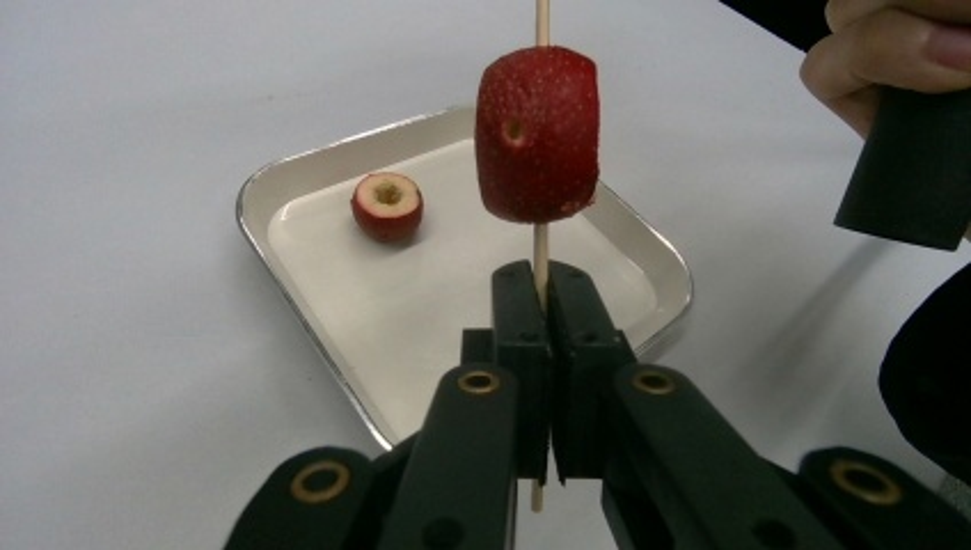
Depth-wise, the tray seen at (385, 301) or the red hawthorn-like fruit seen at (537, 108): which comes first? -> the red hawthorn-like fruit
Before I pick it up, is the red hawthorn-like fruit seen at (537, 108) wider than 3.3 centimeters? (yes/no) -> no
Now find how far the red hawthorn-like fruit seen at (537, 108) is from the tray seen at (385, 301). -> around 129 millimeters
